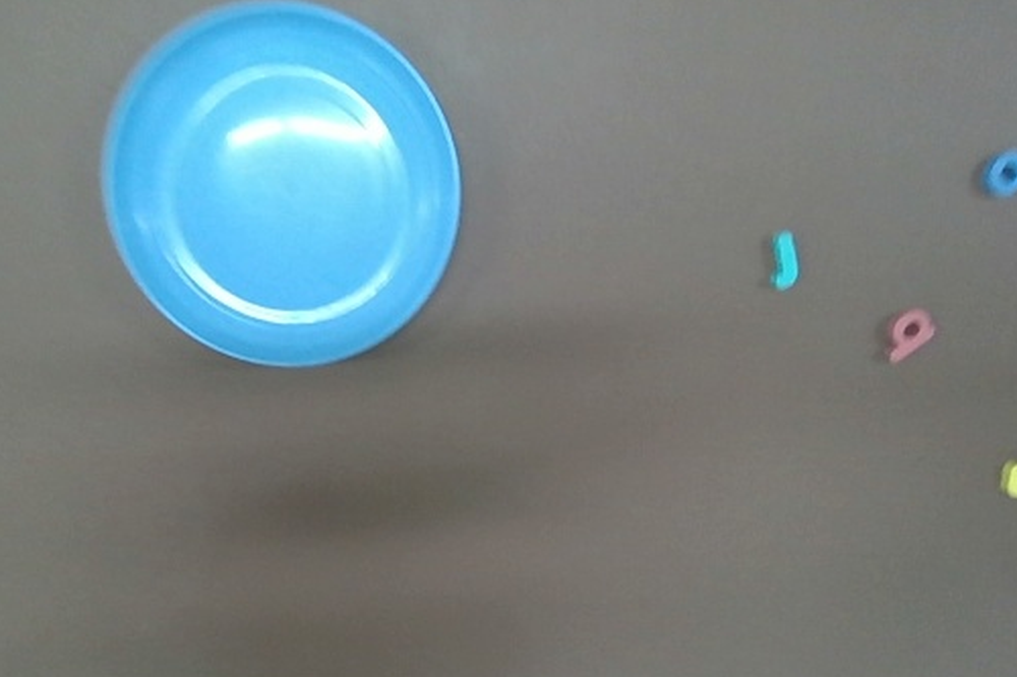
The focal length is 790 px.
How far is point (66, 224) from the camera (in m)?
0.46
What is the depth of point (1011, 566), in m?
0.57
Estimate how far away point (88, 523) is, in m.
0.51
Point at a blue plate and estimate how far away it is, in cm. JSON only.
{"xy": [281, 169], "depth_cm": 45.3}
